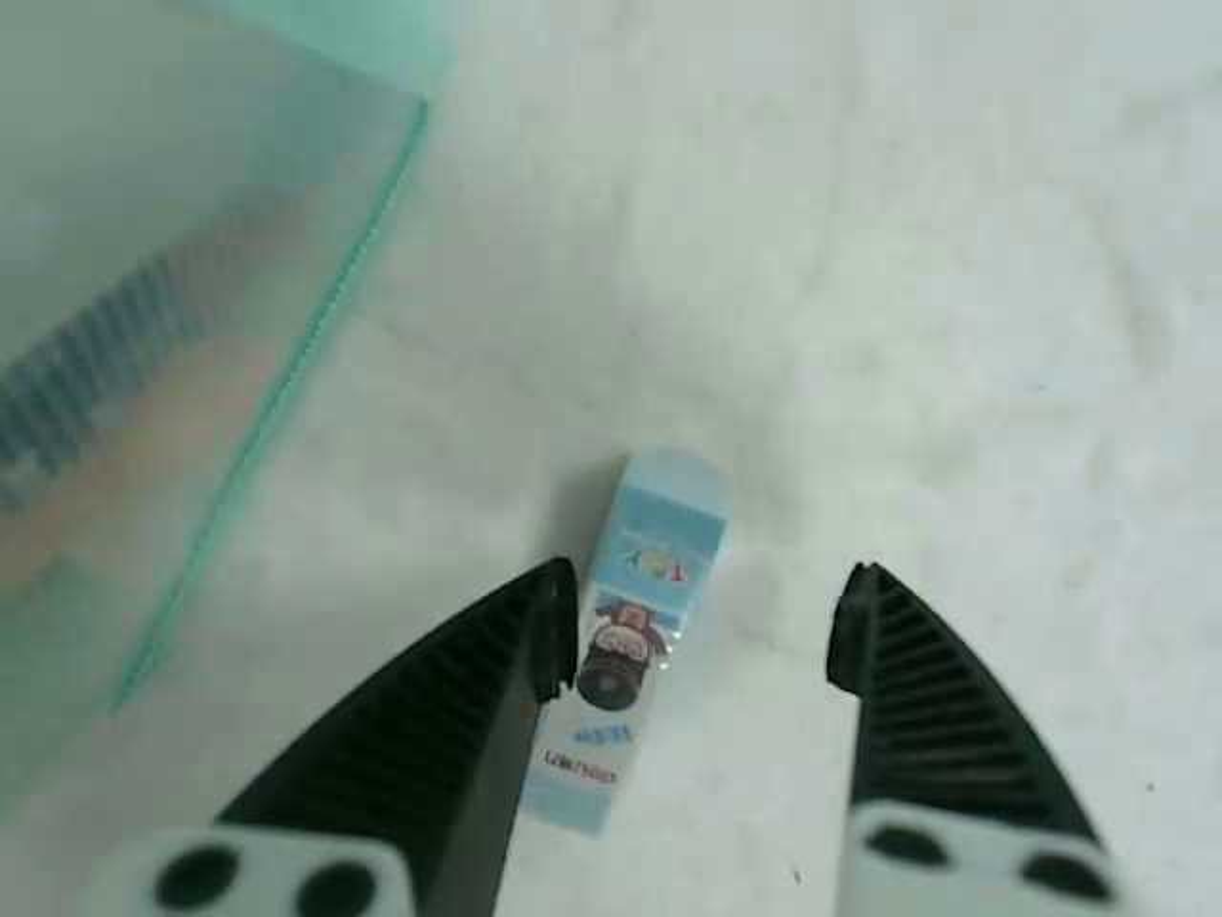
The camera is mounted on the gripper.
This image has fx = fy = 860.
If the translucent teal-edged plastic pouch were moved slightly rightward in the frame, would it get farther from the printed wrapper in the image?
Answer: no
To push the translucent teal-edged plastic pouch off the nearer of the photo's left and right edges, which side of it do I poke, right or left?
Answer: right
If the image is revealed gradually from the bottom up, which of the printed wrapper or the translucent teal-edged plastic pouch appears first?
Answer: the printed wrapper
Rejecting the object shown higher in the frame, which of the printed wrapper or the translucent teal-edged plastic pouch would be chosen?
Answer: the printed wrapper
